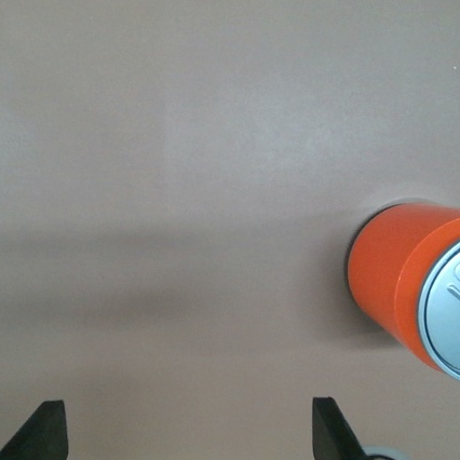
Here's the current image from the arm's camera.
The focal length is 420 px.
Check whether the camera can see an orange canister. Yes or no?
yes

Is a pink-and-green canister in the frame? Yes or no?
no

